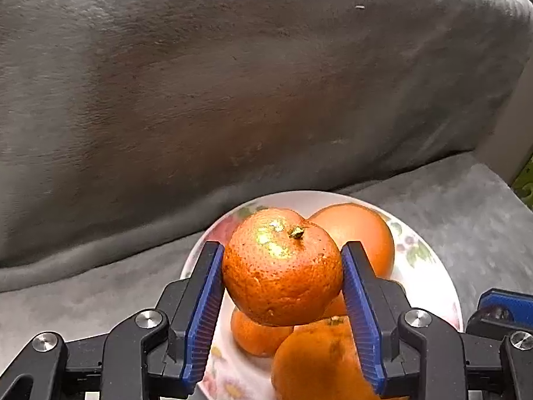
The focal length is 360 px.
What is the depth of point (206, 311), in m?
0.09
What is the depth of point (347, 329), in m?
0.15
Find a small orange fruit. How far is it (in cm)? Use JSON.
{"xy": [282, 266], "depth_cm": 9.7}
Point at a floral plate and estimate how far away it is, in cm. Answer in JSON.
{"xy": [237, 382], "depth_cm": 16.0}
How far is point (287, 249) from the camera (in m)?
0.10
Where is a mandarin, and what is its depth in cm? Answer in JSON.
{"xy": [317, 379], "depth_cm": 13.0}
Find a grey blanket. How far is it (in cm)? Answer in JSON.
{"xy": [49, 101], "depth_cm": 13.4}
